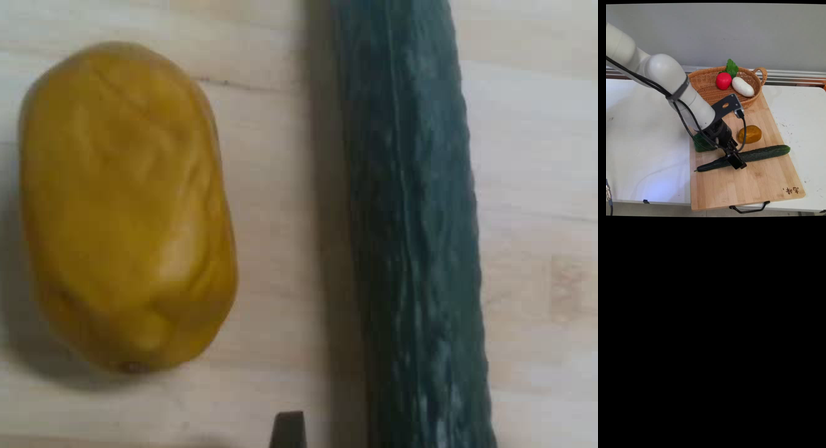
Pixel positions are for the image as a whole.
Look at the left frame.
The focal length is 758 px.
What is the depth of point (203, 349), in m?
0.197
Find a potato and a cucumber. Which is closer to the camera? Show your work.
Potato: at (124, 208), depth: about 17.7 cm
Cucumber: at (412, 252), depth: about 20.7 cm
Depths: 17.7 < 20.7
Closer: potato
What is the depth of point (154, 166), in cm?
18.2
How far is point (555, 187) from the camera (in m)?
0.266
